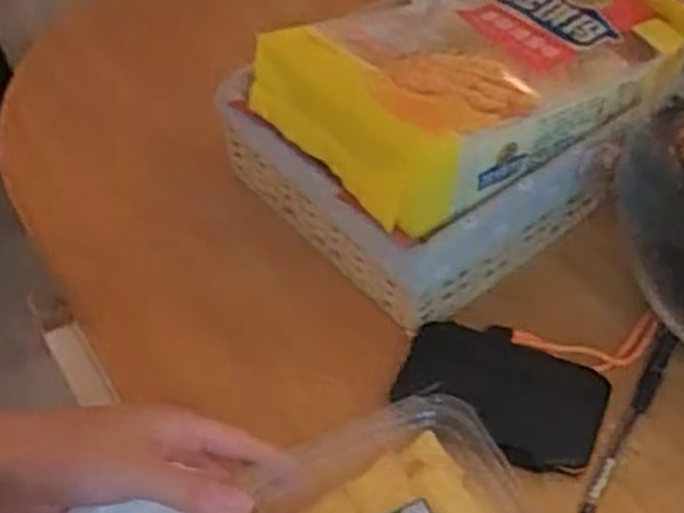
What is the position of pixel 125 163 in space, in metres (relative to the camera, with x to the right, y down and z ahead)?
(-0.149, -0.065, 0.657)

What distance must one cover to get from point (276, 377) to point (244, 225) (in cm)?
13.2

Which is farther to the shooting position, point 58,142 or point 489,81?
point 58,142

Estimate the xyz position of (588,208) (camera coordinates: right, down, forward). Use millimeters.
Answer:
(175, -35, 596)

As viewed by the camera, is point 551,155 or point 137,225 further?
point 137,225

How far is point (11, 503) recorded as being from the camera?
16.78 inches

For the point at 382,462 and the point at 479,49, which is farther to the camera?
the point at 479,49

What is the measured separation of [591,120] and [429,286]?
15.5 centimetres

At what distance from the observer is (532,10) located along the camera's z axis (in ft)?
1.924

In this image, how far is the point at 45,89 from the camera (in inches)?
27.75

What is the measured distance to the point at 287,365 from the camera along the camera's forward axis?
0.548 metres

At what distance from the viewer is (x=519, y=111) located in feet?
1.665

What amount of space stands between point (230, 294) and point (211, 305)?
0.046ft

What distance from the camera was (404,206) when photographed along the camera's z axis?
0.490 meters

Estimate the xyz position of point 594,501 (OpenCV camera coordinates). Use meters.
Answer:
(0.141, 0.138, 0.461)

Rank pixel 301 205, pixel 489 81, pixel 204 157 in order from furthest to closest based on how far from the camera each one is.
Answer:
pixel 204 157
pixel 301 205
pixel 489 81

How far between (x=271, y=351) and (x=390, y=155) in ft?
0.512

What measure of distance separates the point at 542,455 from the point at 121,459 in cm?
22.6

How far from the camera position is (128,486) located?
1.384ft

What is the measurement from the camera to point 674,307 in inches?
19.34

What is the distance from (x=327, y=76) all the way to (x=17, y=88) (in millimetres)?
292

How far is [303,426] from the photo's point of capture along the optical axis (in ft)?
1.705

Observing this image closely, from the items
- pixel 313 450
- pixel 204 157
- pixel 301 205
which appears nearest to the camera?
pixel 313 450
